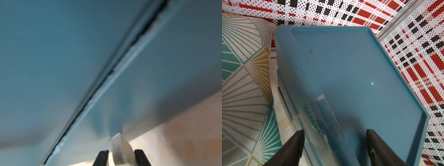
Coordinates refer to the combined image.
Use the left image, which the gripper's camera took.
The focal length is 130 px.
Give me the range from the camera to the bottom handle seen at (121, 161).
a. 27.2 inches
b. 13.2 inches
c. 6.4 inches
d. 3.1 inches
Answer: d
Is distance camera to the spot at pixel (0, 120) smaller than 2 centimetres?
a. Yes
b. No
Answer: b
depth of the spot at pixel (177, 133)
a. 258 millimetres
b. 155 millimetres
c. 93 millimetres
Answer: c
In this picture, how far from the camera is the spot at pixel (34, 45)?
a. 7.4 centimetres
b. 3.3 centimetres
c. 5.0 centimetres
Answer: b
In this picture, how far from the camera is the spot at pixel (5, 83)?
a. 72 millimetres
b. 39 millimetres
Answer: b
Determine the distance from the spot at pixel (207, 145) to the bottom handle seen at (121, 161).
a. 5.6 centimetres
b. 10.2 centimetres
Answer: a
